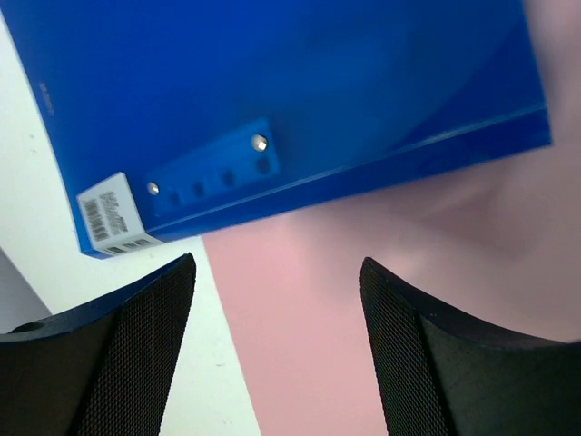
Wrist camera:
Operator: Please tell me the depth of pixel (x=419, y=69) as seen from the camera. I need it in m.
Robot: 0.143
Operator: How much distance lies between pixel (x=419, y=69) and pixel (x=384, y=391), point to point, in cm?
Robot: 12.2
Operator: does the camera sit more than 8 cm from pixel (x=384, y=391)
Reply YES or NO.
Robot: YES
